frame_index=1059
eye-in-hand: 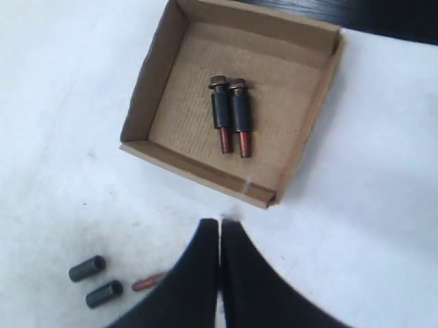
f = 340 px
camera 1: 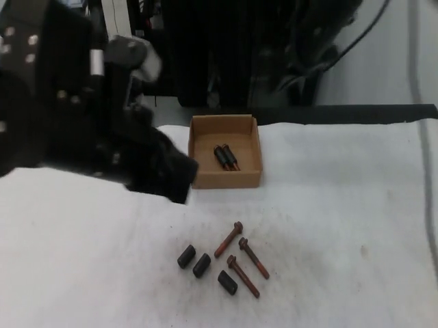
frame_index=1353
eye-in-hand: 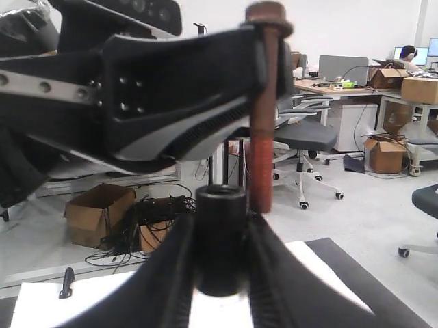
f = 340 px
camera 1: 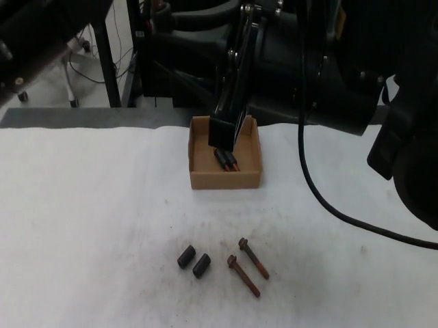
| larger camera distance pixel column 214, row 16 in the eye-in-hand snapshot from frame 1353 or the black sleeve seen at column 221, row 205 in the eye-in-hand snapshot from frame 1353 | Pixel column 214, row 16 in the eye-in-hand snapshot from frame 1353 |
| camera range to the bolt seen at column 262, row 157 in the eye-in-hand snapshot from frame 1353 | 11.4 cm |
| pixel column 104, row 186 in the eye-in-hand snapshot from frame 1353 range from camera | 225.2 cm |
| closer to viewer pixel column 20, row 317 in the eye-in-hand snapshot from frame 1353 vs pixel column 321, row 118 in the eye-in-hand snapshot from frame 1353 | Pixel column 20, row 317 in the eye-in-hand snapshot from frame 1353 |
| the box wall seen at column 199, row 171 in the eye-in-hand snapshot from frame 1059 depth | 30.2 cm |
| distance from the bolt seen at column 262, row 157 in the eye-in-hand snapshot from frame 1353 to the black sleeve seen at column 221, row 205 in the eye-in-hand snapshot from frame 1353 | 2.3 cm |
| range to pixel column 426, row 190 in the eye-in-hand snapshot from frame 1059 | 26.3 cm |
